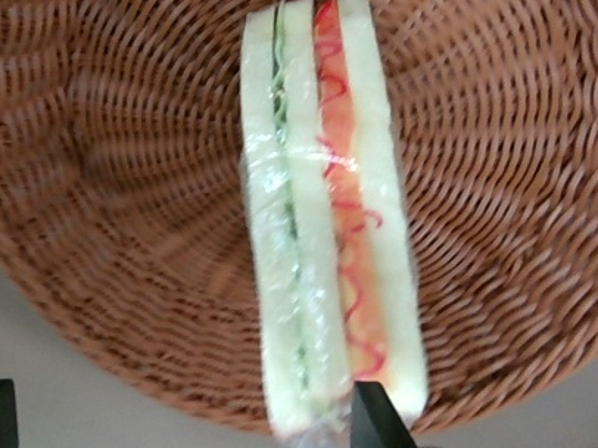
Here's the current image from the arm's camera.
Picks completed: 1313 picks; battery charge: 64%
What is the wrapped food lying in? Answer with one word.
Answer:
Basket
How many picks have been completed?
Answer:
1313 picks have been completed.
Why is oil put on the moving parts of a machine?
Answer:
Oil reduces friction and wear between the moving parts.
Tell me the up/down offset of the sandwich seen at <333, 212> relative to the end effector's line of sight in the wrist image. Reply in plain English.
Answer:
To bring the jaws onto the sandwich seen at <333, 212> vertically in the wrist view, the gripper should travel 4.6 centimeters up.
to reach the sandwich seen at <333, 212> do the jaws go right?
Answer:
Yes
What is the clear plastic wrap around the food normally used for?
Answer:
It is used to keep food fresh and clean.
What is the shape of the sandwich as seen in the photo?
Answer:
It is long and narrow, like a strip.
